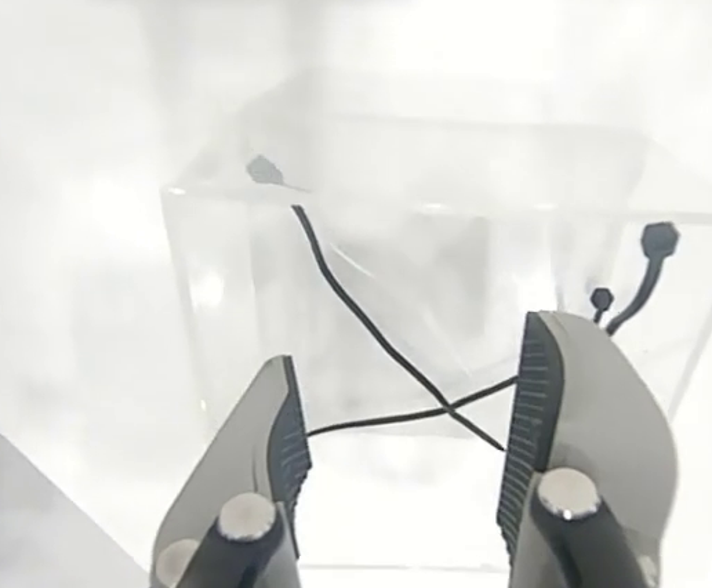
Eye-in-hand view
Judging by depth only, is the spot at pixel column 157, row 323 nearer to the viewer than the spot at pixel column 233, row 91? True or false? False
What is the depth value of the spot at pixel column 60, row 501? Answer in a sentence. The depth is 47.0 inches.
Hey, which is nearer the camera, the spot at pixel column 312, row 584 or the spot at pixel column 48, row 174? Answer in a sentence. The spot at pixel column 48, row 174 is closest.
